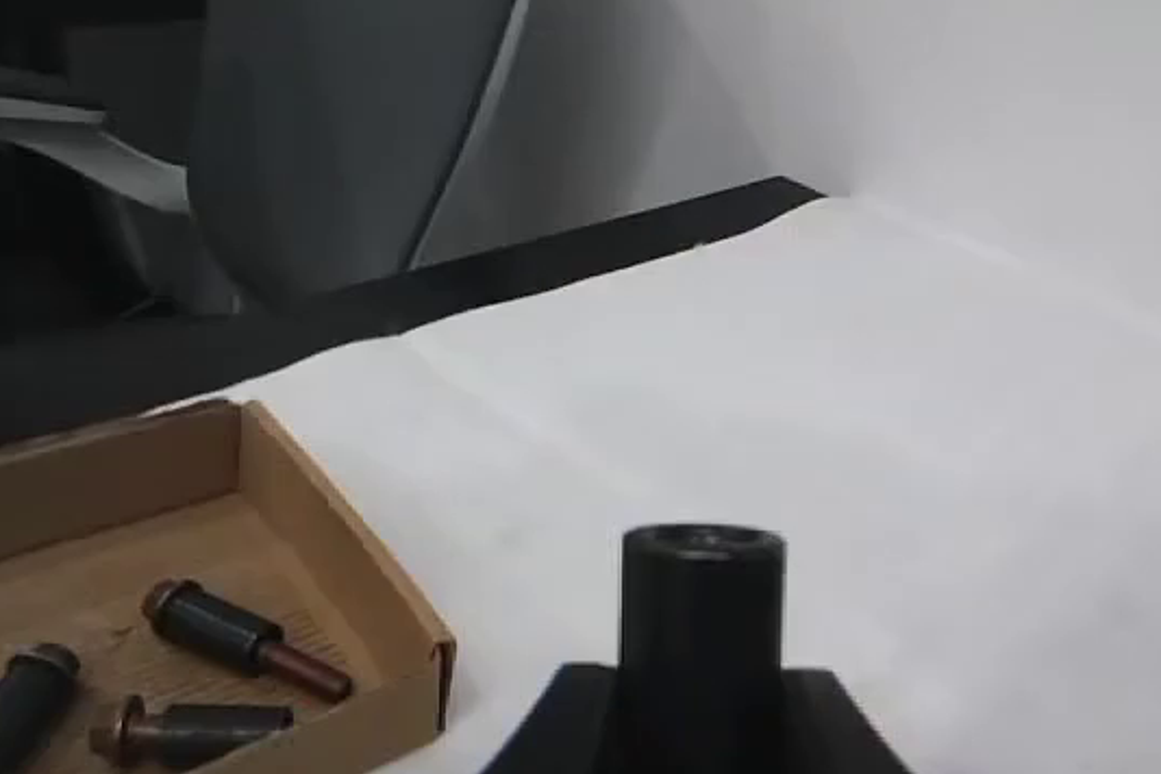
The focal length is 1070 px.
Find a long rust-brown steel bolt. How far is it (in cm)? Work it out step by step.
Location: (201, 622)
Edge pixels: (237, 667), (262, 619)
Size in the image = sqrt((262 - 237)^2 + (667 - 619)^2) = 54 px
Real size: about 1.6 cm
Distance from the camera = focal length * real size / size in the image = 1070 * 1.6 / 54 = 31.7 cm
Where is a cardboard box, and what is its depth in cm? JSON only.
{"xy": [205, 494], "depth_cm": 40.6}
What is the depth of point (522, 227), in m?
1.053
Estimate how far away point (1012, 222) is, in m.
0.707
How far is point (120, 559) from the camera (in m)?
0.376
